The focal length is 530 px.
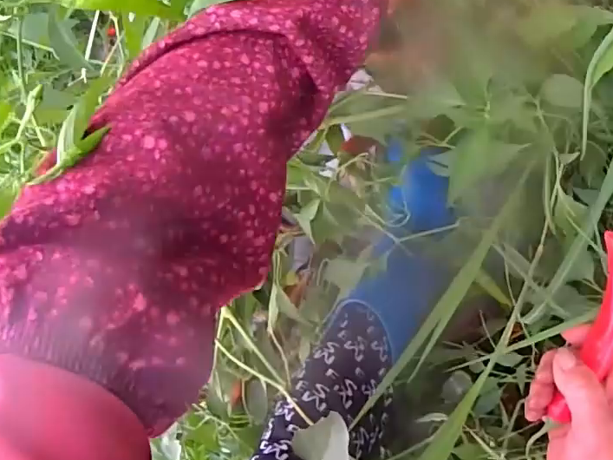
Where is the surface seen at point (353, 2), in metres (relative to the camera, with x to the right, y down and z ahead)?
(0.023, -0.131, 0.288)

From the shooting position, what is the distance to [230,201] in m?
0.24

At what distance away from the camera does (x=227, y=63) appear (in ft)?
0.84

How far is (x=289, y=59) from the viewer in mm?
274

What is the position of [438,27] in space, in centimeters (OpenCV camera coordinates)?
(10.4, -16.7, 40.5)

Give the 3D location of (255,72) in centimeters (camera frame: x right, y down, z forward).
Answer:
(-2.7, -7.7, 25.9)

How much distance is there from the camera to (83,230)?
0.20 metres

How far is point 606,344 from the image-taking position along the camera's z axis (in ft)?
0.94

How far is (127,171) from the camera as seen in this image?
8.01 inches

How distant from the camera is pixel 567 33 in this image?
289 millimetres

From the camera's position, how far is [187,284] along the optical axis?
20.2 cm

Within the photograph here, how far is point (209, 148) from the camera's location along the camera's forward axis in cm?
24.1
